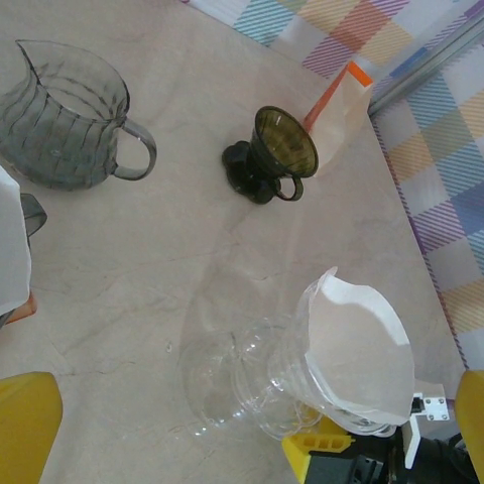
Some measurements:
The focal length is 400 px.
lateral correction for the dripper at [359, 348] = right
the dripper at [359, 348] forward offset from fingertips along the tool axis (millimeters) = 147
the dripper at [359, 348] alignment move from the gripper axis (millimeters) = 73 to the right; 114 down
